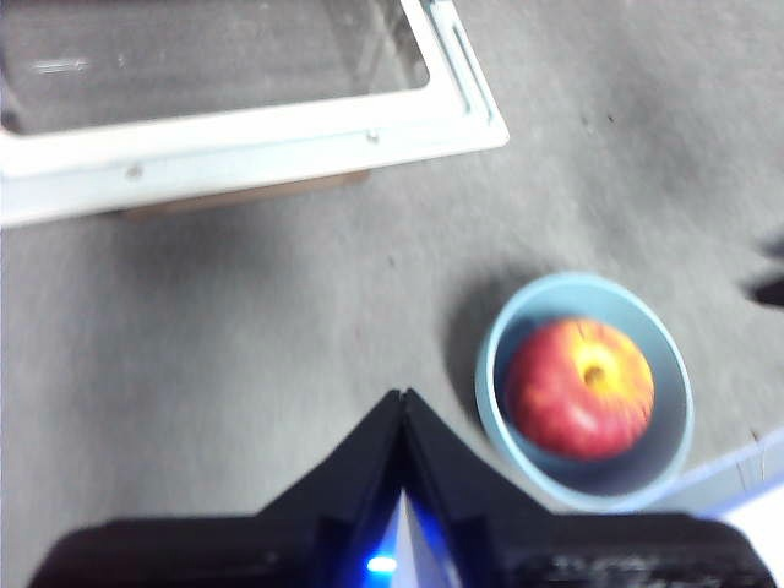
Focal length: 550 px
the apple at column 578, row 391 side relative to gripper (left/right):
Right
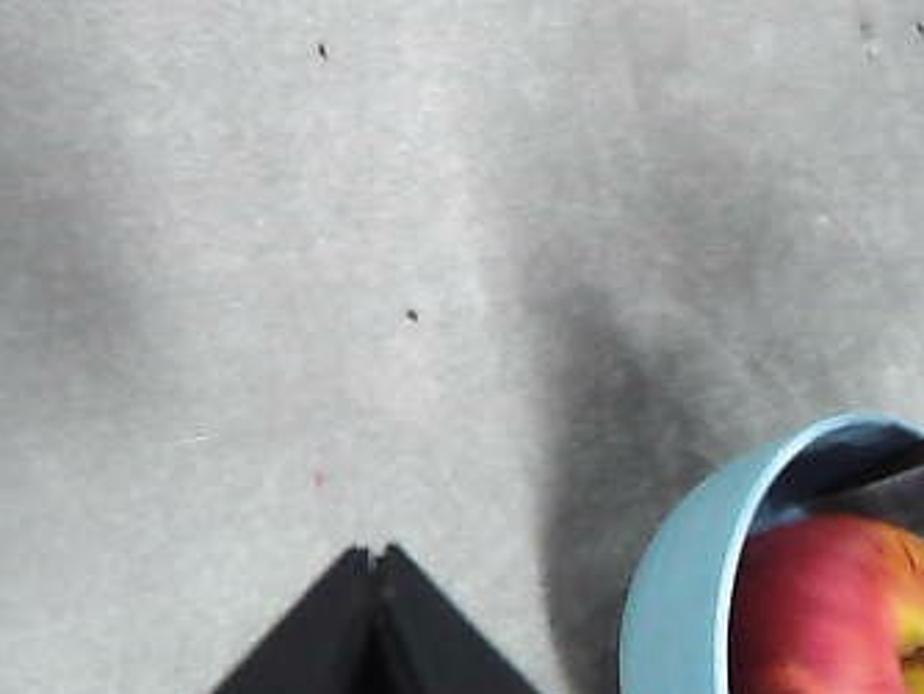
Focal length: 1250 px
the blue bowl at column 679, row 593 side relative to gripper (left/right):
Right
